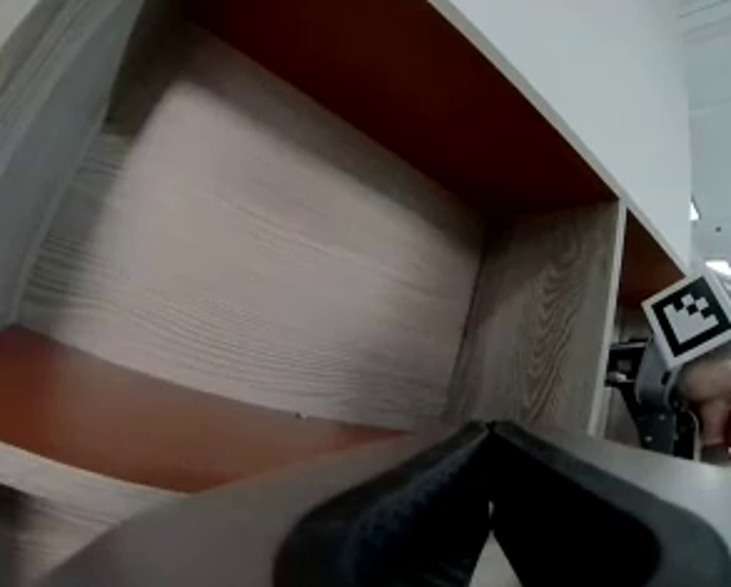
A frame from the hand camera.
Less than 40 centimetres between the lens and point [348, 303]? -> Yep
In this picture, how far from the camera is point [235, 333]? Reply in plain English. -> I'd say 23.7 centimetres.
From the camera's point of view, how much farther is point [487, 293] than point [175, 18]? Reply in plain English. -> 11.3 centimetres more distance.
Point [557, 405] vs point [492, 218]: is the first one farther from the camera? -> Nope
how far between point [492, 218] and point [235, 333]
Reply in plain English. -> Approximately 23.7 centimetres.
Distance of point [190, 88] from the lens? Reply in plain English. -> About 21.5 centimetres from the camera.
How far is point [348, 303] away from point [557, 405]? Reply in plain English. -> Straight line: 16.0 centimetres.
